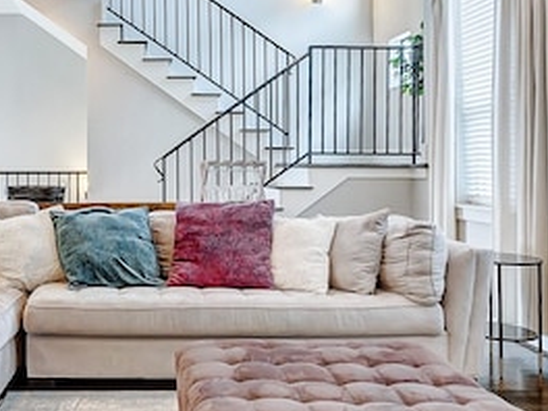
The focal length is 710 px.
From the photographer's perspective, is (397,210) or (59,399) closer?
(59,399)

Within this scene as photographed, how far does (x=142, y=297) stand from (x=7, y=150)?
5876 millimetres

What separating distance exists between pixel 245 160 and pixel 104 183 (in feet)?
5.02

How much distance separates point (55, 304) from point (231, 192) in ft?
10.6

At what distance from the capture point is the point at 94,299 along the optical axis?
329 centimetres

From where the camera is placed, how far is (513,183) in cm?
457

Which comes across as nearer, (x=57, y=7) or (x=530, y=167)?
(x=530, y=167)

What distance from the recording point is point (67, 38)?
281 inches

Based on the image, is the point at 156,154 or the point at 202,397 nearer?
the point at 202,397

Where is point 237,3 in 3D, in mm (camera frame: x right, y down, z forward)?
(-441, -2354, 8237)

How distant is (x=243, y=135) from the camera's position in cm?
685

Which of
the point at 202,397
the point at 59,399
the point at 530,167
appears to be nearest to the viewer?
the point at 202,397

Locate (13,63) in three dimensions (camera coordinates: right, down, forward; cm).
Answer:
(-325, -178, 845)

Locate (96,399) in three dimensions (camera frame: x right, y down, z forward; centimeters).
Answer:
(-81, 88, 317)

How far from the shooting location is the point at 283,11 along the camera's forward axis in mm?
8324

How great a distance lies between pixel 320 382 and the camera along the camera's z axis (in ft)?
7.56

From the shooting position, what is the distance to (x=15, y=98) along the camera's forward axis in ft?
27.8

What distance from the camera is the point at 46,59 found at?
8503 mm

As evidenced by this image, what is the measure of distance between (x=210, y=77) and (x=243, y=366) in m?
5.93

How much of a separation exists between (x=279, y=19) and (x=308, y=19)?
0.34 metres

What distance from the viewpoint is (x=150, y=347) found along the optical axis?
3.32 m

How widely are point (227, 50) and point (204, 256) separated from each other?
494 cm

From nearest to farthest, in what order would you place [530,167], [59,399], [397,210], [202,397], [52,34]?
1. [202,397]
2. [59,399]
3. [530,167]
4. [397,210]
5. [52,34]
